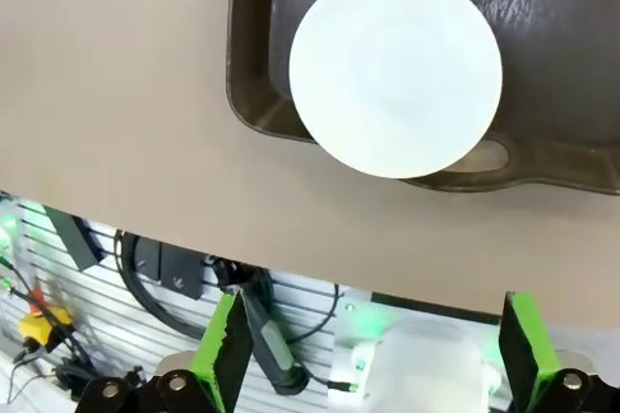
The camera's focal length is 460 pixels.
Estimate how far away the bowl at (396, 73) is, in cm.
24.8
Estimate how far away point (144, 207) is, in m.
0.377
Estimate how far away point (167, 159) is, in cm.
35.4
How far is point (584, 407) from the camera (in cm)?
8.8
